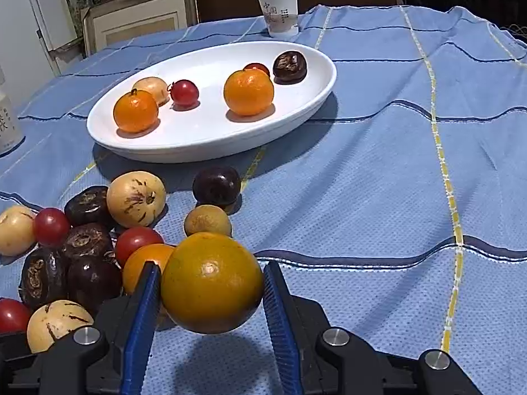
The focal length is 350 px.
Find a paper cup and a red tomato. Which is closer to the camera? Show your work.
Paper cup: at (277, 1), depth ≈ 51.1 cm
Red tomato: at (133, 238), depth ≈ 20.0 cm
Comparison: 20.0 < 51.1
Closer to the camera: red tomato
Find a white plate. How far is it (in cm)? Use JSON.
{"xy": [221, 139], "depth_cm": 24.1}
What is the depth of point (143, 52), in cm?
67.7
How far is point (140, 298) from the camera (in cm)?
9.9
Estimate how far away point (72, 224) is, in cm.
24.5
